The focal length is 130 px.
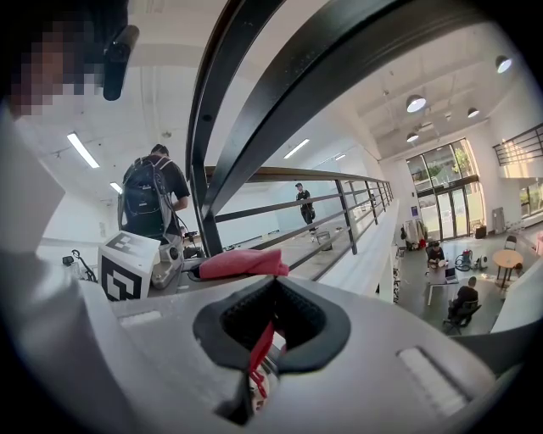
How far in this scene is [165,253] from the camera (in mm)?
132

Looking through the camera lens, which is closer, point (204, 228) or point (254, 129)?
point (254, 129)

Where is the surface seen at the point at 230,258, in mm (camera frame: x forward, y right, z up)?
(157, -59, -59)

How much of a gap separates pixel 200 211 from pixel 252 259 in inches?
10.30

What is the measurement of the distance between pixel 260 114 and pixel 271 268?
0.16 meters

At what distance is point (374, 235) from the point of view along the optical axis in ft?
5.09

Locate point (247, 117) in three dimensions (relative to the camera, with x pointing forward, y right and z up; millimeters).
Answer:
(80, -21, 71)

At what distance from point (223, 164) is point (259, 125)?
7.4cm

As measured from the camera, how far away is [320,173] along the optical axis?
1.00 meters

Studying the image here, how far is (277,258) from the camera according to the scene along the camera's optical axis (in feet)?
0.53

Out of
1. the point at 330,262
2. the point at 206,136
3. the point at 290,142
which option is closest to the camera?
the point at 206,136

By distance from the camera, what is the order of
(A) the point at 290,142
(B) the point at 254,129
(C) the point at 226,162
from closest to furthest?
1. (B) the point at 254,129
2. (C) the point at 226,162
3. (A) the point at 290,142

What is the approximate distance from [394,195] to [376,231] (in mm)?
5159

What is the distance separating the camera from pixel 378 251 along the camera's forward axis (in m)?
1.09

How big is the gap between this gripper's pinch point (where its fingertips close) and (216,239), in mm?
289

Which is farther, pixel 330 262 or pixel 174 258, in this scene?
pixel 330 262

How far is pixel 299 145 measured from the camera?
367.4cm

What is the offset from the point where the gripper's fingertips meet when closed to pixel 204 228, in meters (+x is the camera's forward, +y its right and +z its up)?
(0.227, -0.196, 0.013)

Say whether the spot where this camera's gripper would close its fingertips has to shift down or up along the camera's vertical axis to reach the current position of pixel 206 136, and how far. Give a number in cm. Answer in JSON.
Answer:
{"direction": "up", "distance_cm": 24.1}

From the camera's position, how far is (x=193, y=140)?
0.26m

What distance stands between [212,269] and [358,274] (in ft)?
3.60

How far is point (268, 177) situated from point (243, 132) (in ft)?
2.07

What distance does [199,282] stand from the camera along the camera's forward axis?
0.432 feet

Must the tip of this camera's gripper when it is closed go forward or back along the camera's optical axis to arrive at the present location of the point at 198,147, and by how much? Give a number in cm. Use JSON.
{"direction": "forward", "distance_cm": 18.0}

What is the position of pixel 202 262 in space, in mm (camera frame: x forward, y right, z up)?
(177, -114, -75)

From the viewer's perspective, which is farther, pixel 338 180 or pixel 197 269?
pixel 338 180

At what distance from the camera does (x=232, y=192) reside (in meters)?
0.19
